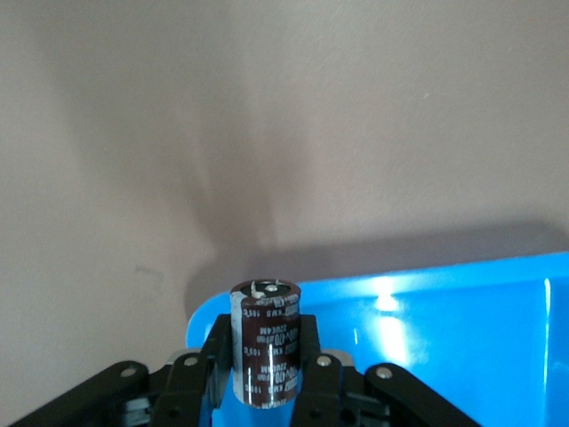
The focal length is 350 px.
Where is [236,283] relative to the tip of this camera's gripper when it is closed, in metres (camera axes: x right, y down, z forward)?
(-0.024, -0.018, 0.068)

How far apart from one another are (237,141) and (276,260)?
8.0 centimetres

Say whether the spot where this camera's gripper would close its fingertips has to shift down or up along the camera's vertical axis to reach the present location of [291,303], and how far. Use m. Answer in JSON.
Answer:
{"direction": "up", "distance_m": 0.028}

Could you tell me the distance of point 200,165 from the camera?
0.215 meters

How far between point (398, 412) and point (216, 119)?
176 millimetres

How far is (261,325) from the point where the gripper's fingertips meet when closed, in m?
0.036

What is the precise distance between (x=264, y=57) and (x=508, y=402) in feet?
0.955

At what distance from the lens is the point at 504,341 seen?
0.237 metres

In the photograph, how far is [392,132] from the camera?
0.208 metres

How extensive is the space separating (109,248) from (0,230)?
0.073 metres

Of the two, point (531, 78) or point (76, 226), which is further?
point (76, 226)

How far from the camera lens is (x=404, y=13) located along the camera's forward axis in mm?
193

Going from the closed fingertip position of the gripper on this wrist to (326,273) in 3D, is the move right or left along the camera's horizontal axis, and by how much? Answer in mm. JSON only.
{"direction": "right", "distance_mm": 37}

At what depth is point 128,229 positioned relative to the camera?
0.225 meters

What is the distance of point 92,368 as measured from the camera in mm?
250

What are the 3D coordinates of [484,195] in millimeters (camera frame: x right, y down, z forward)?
(125, -14, 216)

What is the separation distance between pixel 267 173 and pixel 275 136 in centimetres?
2.3

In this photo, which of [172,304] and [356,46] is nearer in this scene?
[356,46]

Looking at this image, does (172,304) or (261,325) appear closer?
(261,325)

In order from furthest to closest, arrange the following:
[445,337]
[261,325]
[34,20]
[445,337]
[34,20]
[261,325]

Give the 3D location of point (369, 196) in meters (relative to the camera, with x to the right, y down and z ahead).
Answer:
(0.052, -0.013, 0.217)

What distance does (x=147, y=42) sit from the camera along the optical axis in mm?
199

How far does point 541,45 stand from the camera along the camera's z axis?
0.196 meters

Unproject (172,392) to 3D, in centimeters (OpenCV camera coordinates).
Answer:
(-3.2, 4.9, 9.7)

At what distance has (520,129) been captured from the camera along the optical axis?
0.677ft

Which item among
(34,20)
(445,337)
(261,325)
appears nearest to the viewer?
(261,325)
